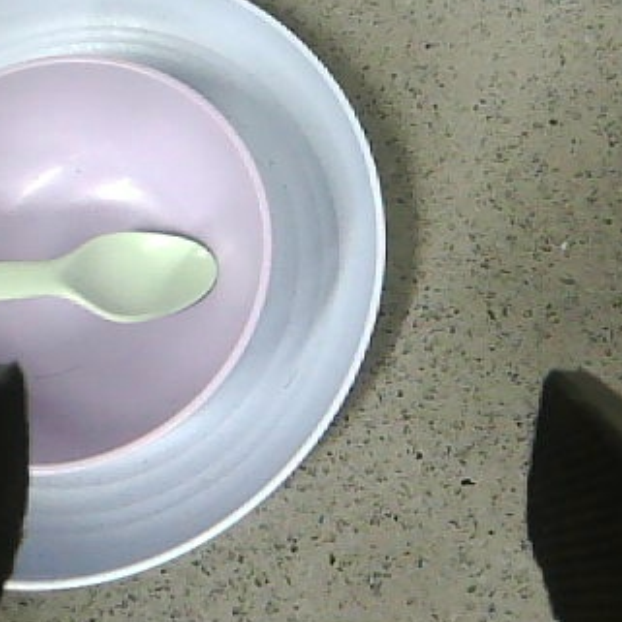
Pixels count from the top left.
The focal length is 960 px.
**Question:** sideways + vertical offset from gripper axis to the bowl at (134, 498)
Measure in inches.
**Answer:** 1.9 in left, 5.4 in down

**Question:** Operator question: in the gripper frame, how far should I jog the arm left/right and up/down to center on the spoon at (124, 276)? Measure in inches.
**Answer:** 2.2 in left, 3.0 in down

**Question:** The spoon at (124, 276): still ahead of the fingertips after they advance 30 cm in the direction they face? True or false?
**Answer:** false

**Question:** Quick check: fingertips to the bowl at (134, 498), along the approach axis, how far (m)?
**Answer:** roughly 0.159 m

